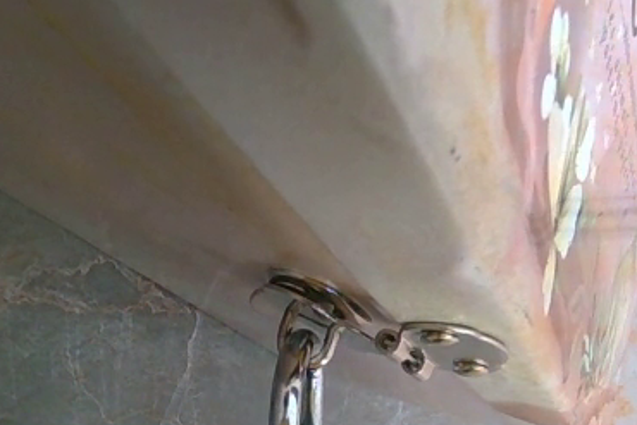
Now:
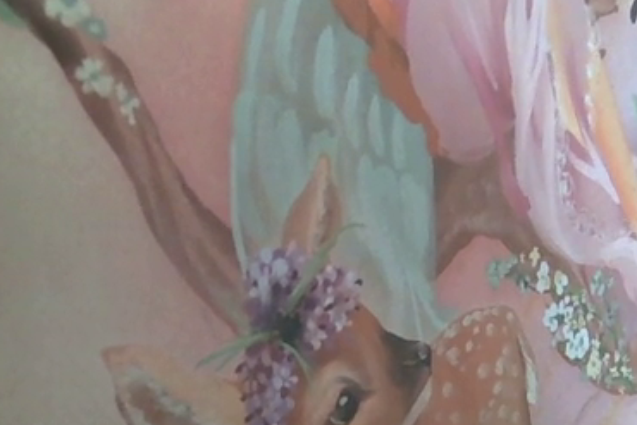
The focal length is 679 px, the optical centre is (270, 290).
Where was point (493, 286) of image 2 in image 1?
moved
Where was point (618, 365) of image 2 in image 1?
moved
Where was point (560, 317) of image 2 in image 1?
moved
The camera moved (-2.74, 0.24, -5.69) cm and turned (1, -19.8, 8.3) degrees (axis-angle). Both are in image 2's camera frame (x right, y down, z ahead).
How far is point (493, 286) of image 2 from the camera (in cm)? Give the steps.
In image 1: it moved, so can't triangulate
Depth: about 8.4 cm
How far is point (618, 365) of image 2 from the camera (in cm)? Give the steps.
In image 1: it moved, so can't triangulate
Depth: about 10.1 cm
